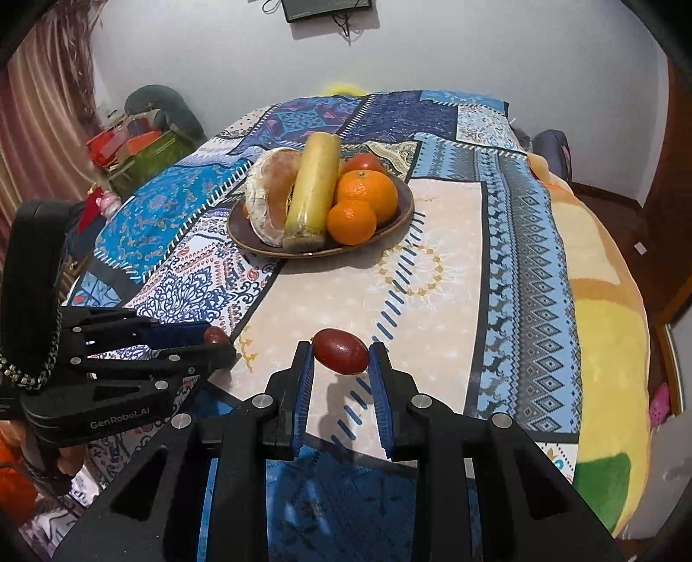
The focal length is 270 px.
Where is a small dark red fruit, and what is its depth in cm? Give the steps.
Location: (337, 350)
Edge pixels: (331, 369), (349, 333)
Apparent span = √((349 - 331)² + (369 - 333)²) = 40 px
True span ≈ 1.8 cm
Depth = focal length · true span / apparent span = 270 · 1.8 / 40 = 12.2 cm
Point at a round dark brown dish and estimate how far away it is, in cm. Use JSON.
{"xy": [238, 227], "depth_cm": 25.9}
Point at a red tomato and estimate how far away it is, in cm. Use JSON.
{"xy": [363, 161], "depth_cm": 26.1}
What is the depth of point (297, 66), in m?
0.986
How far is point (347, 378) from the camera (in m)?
0.161
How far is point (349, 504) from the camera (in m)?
0.109
